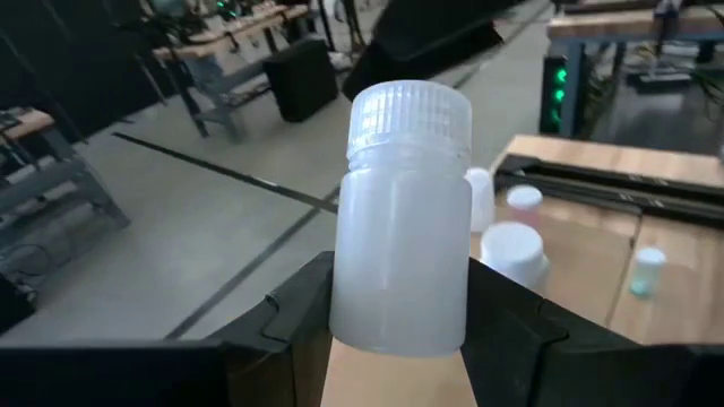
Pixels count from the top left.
The white bottle at (404, 221) lies at roughly 0.08 m from the camera.
The spot at pixel (87, 81) lies at roughly 3.92 m from the camera.
The spot at pixel (536, 93) lies at roughly 2.78 m from the camera.
The spot at pixel (263, 100) lies at roughly 4.01 m from the camera.
The spot at pixel (97, 65) lies at roughly 3.94 m from the camera.
The spot at pixel (232, 146) lies at roughly 3.20 m from the camera.
In the real scene, the spot at pixel (232, 146) and the spot at pixel (372, 309) are separated by 3.37 m, point to point.
